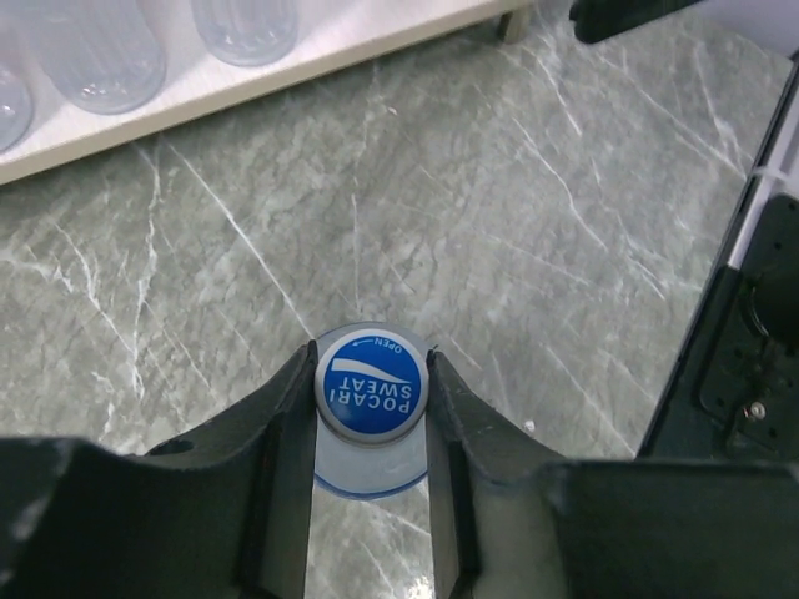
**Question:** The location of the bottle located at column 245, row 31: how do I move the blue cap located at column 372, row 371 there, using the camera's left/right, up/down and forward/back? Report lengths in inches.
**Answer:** 3.4 left / 7.1 up / 6.7 forward

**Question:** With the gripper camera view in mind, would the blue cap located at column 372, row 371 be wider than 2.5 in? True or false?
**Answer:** False

